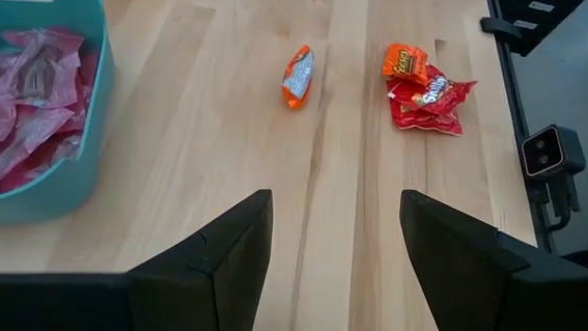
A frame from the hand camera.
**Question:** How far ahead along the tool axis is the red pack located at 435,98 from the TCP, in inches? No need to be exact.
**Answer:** 10 inches

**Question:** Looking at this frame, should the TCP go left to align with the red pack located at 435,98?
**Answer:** no

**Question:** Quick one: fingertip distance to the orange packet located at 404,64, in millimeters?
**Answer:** 318 millimeters

